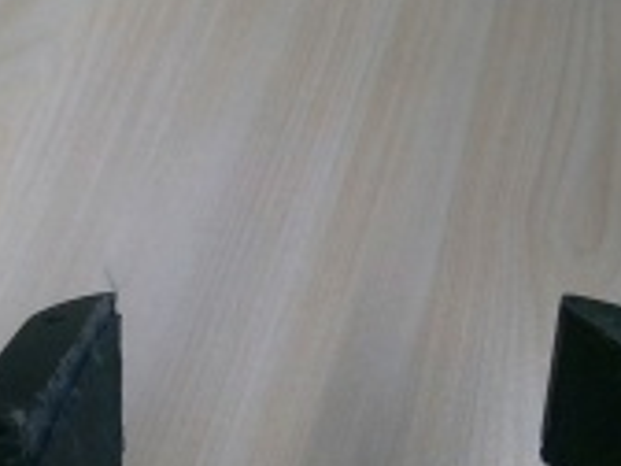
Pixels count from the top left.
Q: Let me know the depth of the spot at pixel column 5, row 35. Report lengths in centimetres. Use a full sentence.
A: The spot at pixel column 5, row 35 appears at a camera distance of 24.7 cm.
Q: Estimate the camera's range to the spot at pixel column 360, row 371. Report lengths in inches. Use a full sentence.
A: The camera sees the spot at pixel column 360, row 371 at a depth of 7.4 in.
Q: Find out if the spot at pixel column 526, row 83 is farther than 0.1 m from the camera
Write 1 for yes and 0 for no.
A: 1
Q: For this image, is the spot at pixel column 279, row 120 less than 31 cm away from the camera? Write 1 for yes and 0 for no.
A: 1
